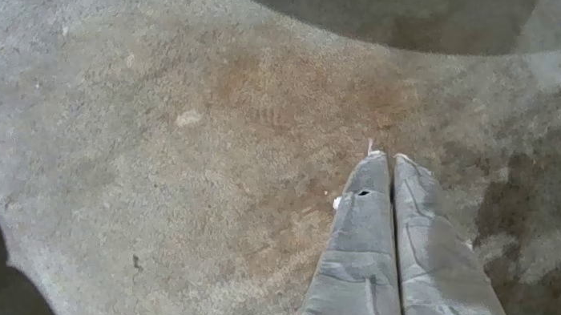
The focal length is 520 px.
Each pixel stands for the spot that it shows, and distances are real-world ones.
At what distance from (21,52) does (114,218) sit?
0.216 meters

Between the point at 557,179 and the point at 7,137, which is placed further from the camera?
the point at 7,137

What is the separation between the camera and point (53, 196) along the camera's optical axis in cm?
60.9

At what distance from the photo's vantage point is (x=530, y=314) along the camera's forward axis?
552 mm

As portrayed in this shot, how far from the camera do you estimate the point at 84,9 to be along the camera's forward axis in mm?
635

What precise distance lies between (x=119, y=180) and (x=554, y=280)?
19.92 inches

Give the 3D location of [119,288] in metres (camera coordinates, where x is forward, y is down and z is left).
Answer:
(0.591, 0.147, 0.176)

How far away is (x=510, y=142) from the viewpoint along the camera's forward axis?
0.578m

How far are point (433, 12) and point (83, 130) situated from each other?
16.55 inches

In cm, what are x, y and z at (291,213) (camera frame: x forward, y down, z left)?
(58.7, 6.4, -1.3)

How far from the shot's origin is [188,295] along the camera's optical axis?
1.916 feet

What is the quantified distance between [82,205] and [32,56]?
17.9cm

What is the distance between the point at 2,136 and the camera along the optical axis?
0.623 m

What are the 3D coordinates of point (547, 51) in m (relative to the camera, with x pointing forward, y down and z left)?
(0.589, -0.124, -0.312)

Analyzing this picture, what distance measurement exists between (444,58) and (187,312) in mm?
409

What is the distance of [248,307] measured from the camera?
578mm

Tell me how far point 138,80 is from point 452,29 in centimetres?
36.5

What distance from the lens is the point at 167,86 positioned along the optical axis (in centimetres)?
61.6

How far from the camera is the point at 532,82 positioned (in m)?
0.585
